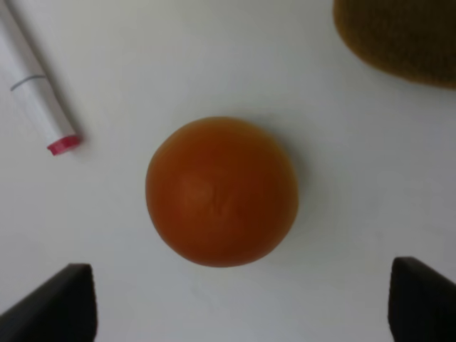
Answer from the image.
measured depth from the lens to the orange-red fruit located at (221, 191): 16 cm.
